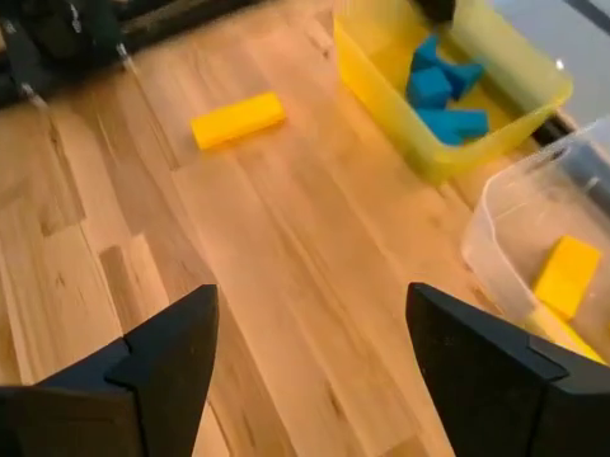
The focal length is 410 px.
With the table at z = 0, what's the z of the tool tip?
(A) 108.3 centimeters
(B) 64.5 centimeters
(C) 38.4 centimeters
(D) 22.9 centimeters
(D) 22.9 centimeters
